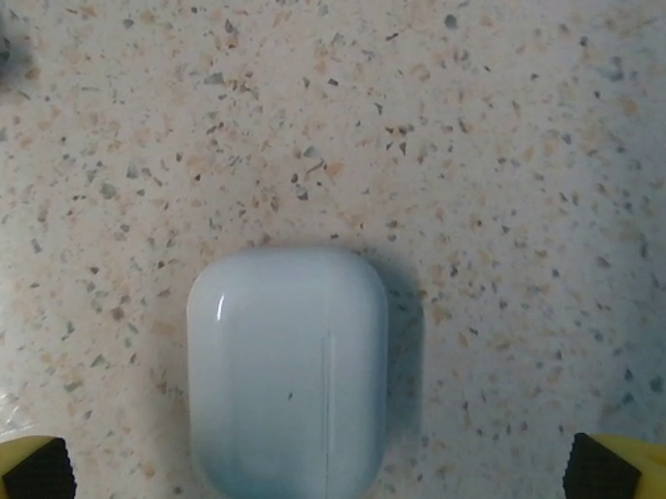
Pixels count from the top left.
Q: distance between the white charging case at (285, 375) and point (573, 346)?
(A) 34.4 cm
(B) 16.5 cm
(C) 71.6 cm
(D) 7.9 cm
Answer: (D) 7.9 cm
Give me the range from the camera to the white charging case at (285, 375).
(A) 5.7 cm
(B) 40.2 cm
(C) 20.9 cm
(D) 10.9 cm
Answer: (D) 10.9 cm
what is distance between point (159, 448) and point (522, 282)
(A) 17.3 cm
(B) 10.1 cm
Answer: (B) 10.1 cm
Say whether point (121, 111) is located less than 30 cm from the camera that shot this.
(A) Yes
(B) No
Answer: (A) Yes
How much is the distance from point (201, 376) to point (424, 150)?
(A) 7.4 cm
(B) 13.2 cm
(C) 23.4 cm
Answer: (A) 7.4 cm
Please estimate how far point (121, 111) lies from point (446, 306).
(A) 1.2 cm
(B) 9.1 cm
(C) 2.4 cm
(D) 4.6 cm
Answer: (B) 9.1 cm
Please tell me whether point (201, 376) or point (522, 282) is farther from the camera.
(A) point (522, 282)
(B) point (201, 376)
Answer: (A) point (522, 282)
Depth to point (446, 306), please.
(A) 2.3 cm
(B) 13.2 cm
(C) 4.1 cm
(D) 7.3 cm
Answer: (B) 13.2 cm
